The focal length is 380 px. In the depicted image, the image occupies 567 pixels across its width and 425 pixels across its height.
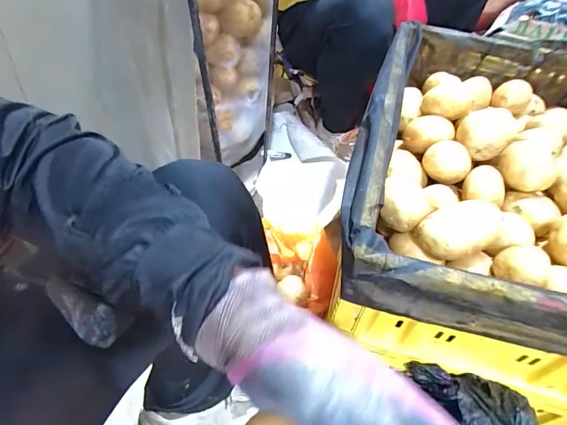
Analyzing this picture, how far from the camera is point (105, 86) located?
0.507m

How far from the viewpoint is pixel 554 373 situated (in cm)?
48.8

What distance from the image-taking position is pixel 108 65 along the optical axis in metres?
0.482

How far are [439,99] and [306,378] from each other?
1.978 ft

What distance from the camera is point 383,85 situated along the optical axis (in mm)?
627

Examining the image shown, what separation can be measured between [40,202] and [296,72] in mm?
1006

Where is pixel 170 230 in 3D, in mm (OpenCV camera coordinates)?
(-74, 12, 250)

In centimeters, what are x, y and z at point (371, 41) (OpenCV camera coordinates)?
(19.1, -37.0, 83.0)

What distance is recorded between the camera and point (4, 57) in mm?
489

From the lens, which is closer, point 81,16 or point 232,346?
point 232,346

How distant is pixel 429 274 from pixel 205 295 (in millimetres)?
261

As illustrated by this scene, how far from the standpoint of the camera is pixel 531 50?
71.9 centimetres

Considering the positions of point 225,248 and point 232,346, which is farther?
point 225,248

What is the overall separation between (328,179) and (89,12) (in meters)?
0.769

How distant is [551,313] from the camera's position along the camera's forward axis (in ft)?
1.223

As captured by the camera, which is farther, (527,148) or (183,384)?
(527,148)

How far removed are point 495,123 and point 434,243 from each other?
29.9cm

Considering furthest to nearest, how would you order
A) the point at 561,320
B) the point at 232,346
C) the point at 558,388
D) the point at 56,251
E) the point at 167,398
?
1. the point at 167,398
2. the point at 558,388
3. the point at 561,320
4. the point at 56,251
5. the point at 232,346

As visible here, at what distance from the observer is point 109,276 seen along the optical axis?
0.246 m

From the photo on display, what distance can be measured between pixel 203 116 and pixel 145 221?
0.685 m

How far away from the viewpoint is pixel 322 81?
1116 mm

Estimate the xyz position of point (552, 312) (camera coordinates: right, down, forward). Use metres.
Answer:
(0.267, 0.099, 0.373)

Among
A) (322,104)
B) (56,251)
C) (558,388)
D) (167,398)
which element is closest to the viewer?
(56,251)
